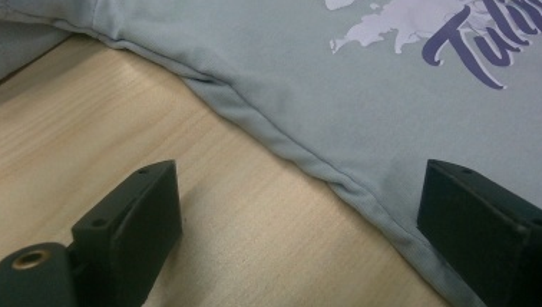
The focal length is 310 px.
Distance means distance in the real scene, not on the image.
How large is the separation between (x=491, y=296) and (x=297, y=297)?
0.048 meters

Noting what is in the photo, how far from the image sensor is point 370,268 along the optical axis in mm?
96

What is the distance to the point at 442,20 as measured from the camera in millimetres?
151

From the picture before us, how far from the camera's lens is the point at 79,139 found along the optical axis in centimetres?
11.8

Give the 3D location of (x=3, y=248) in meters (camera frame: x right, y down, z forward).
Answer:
(-0.085, 0.030, 0.097)

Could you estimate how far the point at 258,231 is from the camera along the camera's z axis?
0.333ft

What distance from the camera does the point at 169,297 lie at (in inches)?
3.59

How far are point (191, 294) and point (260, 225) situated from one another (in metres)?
0.029

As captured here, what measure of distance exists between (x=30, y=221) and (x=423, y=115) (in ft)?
0.484

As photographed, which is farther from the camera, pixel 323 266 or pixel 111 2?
pixel 111 2

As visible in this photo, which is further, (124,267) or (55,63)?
(55,63)

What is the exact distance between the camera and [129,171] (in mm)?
111

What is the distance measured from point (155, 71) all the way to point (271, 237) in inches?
3.50

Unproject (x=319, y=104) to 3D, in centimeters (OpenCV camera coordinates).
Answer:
(1.9, -2.0, 12.5)

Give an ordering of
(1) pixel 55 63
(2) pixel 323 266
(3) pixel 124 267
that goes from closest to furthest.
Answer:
(3) pixel 124 267, (2) pixel 323 266, (1) pixel 55 63

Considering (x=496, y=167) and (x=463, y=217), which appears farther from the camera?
(x=496, y=167)

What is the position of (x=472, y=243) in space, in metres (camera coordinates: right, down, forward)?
(0.046, 0.021, 0.071)

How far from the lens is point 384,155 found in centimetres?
11.4

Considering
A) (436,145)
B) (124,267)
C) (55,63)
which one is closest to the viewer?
(124,267)

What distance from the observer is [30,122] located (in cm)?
12.2

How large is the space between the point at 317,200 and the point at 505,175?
0.069 meters

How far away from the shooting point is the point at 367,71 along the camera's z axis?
13.4 centimetres

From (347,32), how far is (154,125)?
0.097 m
